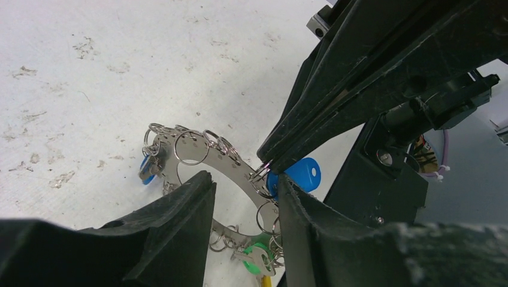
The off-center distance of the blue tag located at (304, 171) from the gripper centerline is thirty-four millimetres right.
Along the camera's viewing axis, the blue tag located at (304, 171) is one hundred forty-four millimetres out.
